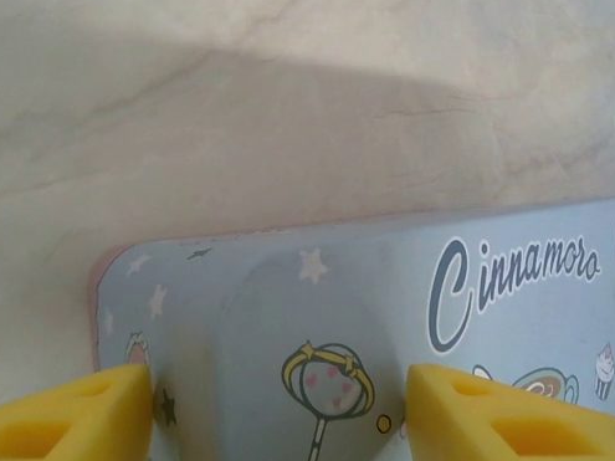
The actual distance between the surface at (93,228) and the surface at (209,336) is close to 7.4 centimetres.
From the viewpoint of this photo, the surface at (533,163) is 28.5 centimetres away.
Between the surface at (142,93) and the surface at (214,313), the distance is 9.0 centimetres.
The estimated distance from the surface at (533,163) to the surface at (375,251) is 23.1 centimetres.
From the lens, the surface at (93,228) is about 13.0 centimetres away.
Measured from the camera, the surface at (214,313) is 7.3 centimetres away.
